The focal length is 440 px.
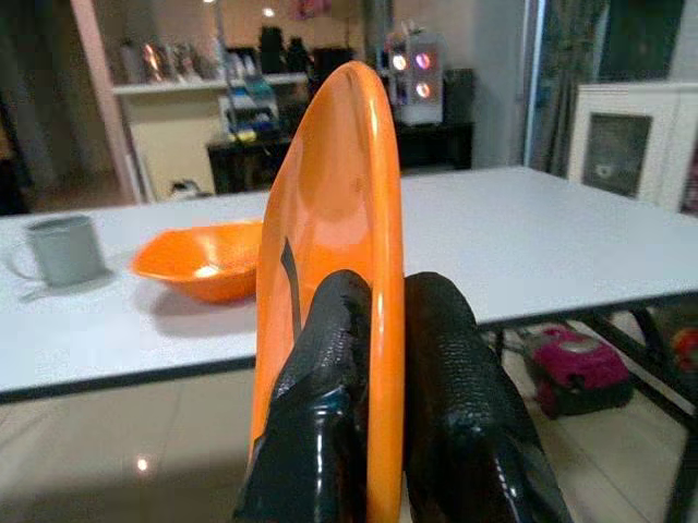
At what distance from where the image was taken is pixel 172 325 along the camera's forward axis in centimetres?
46.0

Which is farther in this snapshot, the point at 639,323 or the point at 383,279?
the point at 639,323

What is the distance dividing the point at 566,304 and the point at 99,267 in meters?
0.581

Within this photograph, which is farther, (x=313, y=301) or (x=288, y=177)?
(x=288, y=177)

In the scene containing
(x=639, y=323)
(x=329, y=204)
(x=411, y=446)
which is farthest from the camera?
(x=639, y=323)

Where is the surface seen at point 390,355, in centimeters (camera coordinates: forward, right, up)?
(6.3, 0.6, -1.4)

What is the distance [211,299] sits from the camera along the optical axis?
1.596 ft

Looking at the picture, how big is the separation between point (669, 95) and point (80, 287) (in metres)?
1.217

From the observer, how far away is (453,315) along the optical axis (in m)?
0.074

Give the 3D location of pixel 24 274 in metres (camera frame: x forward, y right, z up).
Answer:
(0.628, -0.454, -0.022)

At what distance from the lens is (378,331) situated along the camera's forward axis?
64 millimetres

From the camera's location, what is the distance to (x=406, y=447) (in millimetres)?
62

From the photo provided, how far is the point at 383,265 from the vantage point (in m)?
0.068

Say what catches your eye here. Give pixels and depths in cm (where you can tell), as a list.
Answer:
- red-pink bag [572, 372]
- orange plate [327, 229]: 14.4 cm

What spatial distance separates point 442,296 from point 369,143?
0.031m

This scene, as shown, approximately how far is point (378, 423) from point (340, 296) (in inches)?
1.00

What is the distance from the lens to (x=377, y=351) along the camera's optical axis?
63mm

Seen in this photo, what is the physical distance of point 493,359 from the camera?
69 millimetres
